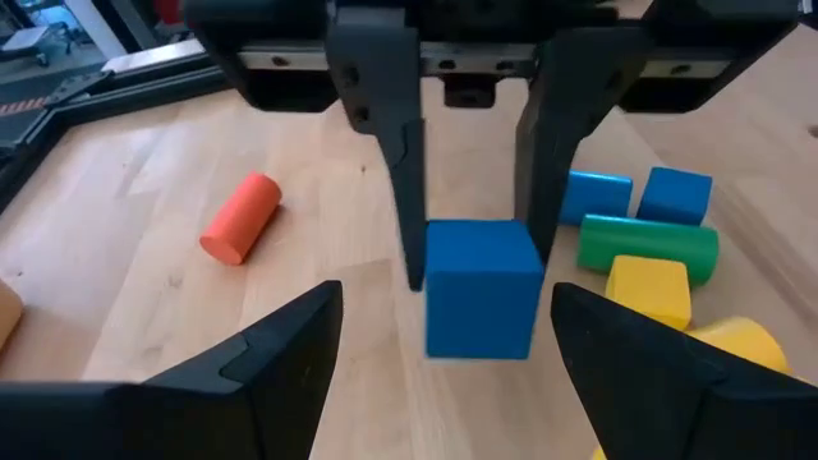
Query: To make the yellow block seen at (736, 336)'s bounding box enclose the blue block seen at (483, 266) as well, do you extend it on the right or left side?
Result: left
Query: Suppose the frame were flipped horizontally; would the yellow block seen at (736, 336) then be rightward of the blue block seen at (483, 266)?
Result: no
Query: With pixel columns counted from the left edge, is the centre column minus the yellow cube seen at (648, 288)'s column positive or negative?
Result: negative
Query: A graduated filter darkens the photo progressively toward its top edge. Which of the yellow block seen at (736, 336) or the blue block seen at (483, 266) gets darkened more?
Result: the blue block
